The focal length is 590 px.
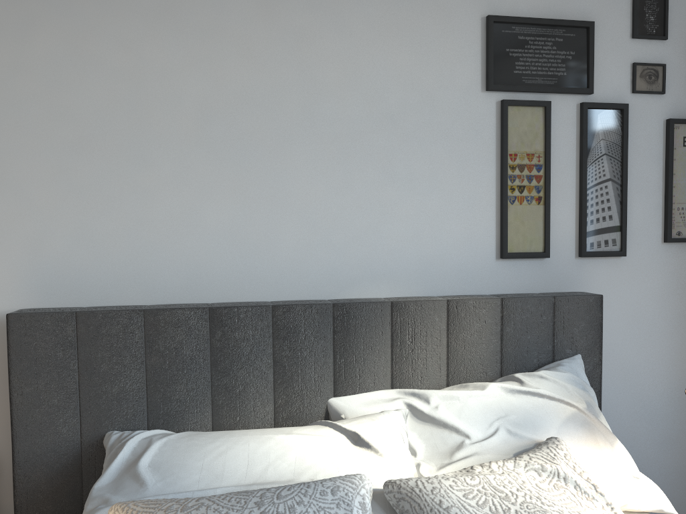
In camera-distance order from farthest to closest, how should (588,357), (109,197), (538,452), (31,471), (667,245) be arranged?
(667,245) > (588,357) > (109,197) > (31,471) > (538,452)

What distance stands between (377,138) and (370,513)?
1.10m

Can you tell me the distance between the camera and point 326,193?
5.90 ft

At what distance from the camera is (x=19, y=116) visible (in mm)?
1633

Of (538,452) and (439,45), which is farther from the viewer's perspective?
(439,45)

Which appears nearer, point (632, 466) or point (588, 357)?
point (632, 466)

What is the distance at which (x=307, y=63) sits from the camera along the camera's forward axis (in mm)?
1770

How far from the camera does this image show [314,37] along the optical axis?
177 cm

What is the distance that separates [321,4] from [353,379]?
43.6 inches

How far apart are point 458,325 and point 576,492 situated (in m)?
0.57

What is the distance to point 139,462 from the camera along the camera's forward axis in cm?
140

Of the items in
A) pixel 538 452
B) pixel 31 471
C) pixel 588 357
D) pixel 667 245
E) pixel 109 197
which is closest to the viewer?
pixel 538 452

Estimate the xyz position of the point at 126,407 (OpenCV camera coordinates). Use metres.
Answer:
(-0.57, 0.37, 1.57)

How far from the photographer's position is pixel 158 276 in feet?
5.65

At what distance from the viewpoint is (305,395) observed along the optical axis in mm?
1650

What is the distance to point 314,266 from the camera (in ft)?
5.92

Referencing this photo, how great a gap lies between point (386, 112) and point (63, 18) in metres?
0.95

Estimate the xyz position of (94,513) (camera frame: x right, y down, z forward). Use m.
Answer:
(-0.52, 0.51, 1.24)

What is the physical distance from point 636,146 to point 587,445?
3.44 feet

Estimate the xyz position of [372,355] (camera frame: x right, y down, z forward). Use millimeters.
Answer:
(82, 249, 1681)

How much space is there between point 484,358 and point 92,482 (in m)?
1.13

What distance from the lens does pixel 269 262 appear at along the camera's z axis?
1779mm
